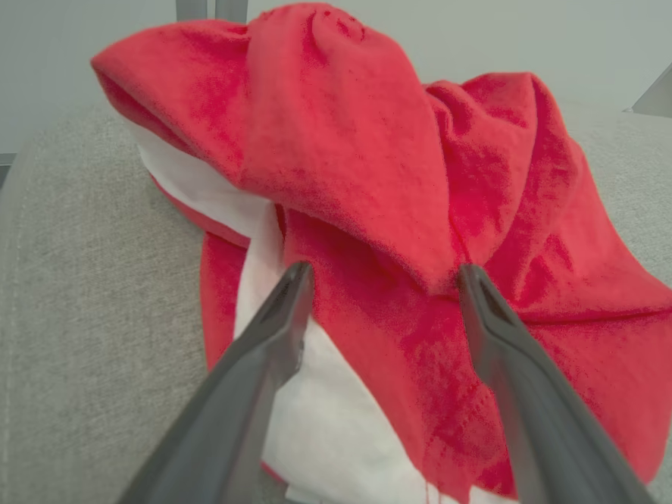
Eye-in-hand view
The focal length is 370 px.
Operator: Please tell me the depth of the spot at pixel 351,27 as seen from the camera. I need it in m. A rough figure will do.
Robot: 0.12
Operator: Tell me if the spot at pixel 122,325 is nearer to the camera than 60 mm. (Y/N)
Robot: N
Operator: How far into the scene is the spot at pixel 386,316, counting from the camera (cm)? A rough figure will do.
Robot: 11
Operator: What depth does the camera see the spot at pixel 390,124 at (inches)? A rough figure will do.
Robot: 4
